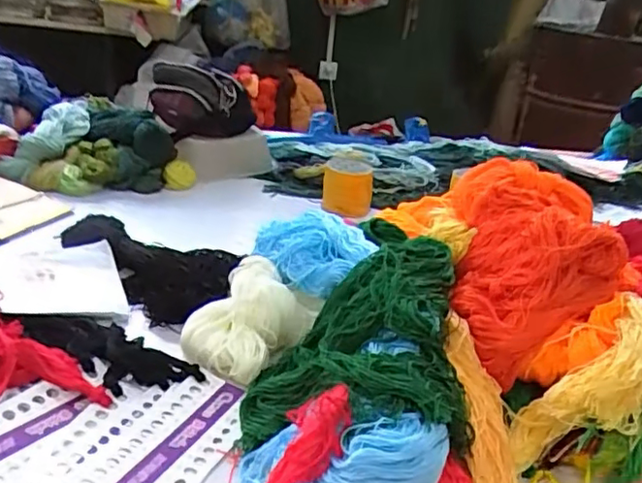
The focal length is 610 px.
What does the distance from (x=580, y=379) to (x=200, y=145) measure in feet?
2.77

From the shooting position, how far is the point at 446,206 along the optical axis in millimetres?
812

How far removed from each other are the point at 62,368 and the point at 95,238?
0.25 meters

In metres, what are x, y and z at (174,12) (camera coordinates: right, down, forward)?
(-0.570, -0.889, 2.353)

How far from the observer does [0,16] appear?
2370 mm

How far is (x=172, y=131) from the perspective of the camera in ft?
3.78

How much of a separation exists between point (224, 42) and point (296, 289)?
7.212 feet

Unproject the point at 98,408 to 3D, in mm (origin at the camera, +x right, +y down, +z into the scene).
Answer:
(-201, 151, 551)

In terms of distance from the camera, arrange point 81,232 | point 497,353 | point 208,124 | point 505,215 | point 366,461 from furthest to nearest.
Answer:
1. point 208,124
2. point 81,232
3. point 505,215
4. point 497,353
5. point 366,461

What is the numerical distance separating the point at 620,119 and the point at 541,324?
104.0 cm

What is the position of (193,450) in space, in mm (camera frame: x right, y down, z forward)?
(-109, 178, 520)

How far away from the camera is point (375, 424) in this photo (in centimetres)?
46.2

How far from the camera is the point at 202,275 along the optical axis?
70.2 cm

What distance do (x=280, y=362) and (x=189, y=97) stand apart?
2.177ft

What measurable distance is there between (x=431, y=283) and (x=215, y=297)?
9.23 inches

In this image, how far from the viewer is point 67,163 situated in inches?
40.60

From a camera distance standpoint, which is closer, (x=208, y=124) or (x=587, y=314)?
(x=587, y=314)

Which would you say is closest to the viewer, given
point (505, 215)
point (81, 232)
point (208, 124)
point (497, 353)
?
point (497, 353)

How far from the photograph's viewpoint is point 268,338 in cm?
63.2

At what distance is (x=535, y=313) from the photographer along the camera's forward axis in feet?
1.94

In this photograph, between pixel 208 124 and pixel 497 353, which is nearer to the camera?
pixel 497 353

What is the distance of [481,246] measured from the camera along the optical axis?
69.2cm

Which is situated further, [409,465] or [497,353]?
[497,353]
